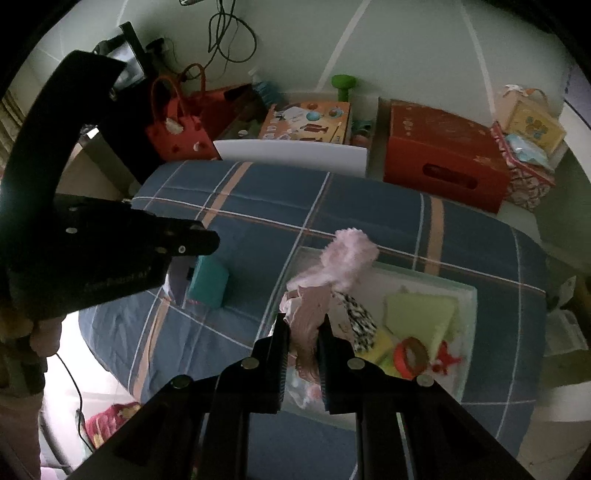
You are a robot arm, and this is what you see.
The point at <453, 211> nearer to the lens than the tray at <465, 295>?
no
What's the z-distance of the point at <203, 302> from the camera?
approx. 12.5 inches
Looking at this photo, is the point at <399, 365> or the point at <308, 120> farther from where the picture was taken?
the point at <308, 120>
